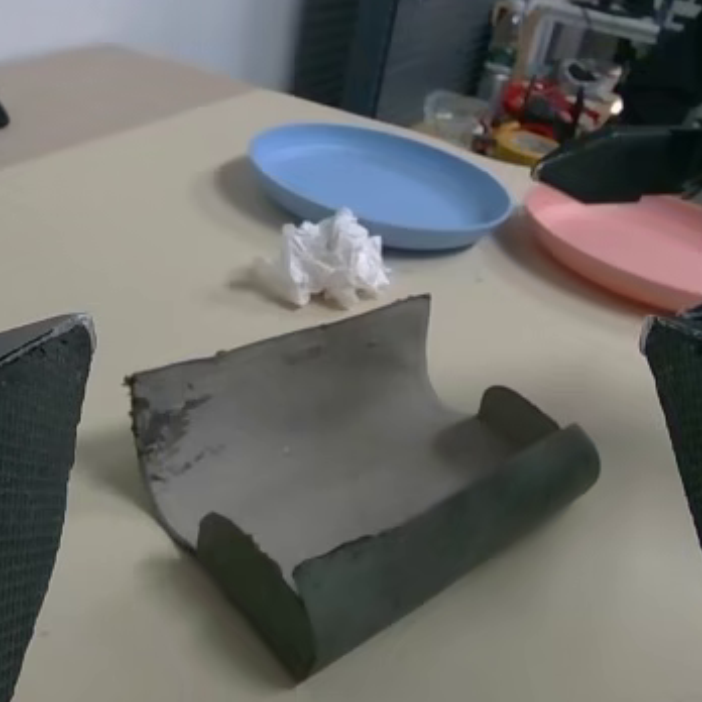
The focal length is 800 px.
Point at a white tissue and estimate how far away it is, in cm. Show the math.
Location: (331, 259)
Opposite edges: (256, 282), (379, 250)
Apparent span = √((379 - 256)² + (282 - 250)²) = 127 px
Actual span ≈ 7.4 cm
Depth = focal length · actual span / apparent span = 800 · 7.4 / 127 = 46.6 cm
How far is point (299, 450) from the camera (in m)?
0.317
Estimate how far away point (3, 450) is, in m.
0.075
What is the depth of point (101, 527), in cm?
26.7
